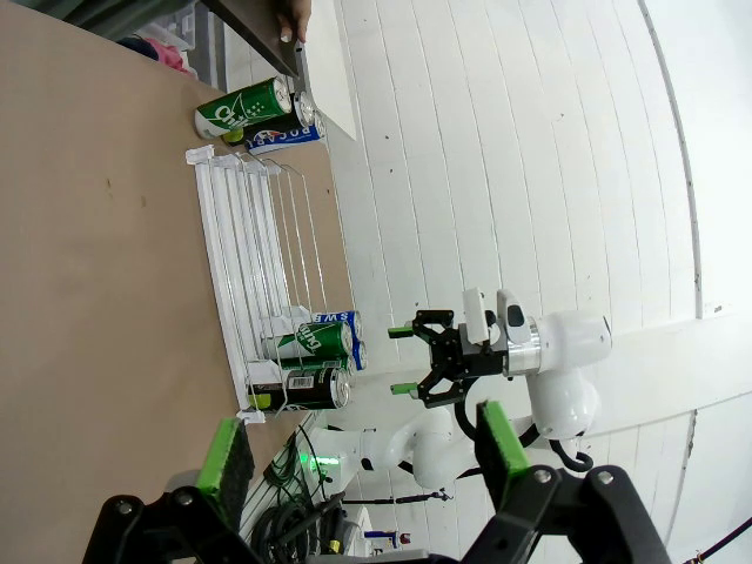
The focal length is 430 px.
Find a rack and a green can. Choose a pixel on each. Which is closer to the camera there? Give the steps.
Rack: pixel (262, 247), depth ~ 69.0 cm
Green can: pixel (327, 341), depth ~ 60.8 cm
Depths: 60.8 < 69.0
Closer: green can
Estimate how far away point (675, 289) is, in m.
1.854
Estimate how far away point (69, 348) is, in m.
0.297
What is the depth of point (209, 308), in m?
0.525
